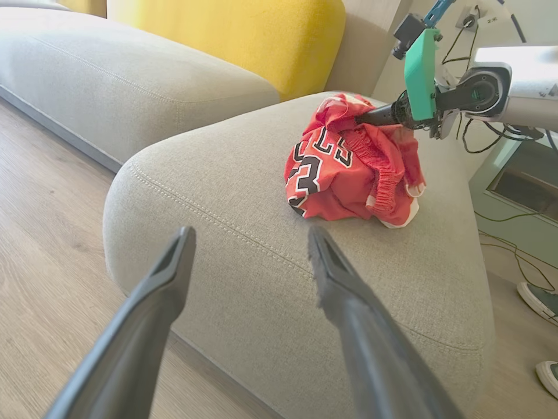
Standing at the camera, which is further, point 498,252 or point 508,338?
point 498,252

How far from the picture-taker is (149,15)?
117.1 cm

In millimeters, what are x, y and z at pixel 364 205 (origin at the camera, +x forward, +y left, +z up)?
(353, -103, 6)

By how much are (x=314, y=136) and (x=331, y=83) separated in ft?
3.391

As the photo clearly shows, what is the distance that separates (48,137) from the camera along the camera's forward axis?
0.938 m

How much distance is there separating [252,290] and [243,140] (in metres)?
0.256

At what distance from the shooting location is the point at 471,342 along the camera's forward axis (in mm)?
296

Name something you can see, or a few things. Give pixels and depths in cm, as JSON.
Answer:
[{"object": "seat", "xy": [215, 151], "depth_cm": 42.7}, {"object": "clothing", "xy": [347, 169], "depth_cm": 32.6}]

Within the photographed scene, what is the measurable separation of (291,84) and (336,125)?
0.771 metres

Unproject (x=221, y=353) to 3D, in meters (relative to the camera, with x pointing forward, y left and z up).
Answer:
(0.391, 0.080, -0.198)

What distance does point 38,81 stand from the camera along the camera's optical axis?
0.796m

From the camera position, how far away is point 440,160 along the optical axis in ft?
2.108

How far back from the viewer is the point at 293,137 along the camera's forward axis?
52.2 cm

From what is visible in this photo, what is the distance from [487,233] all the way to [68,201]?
158.3 cm

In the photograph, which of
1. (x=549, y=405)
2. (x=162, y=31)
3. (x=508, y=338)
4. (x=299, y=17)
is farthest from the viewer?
(x=162, y=31)

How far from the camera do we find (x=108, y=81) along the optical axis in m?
0.675

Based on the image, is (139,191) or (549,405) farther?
(549,405)

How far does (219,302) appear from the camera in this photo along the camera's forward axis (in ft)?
1.155
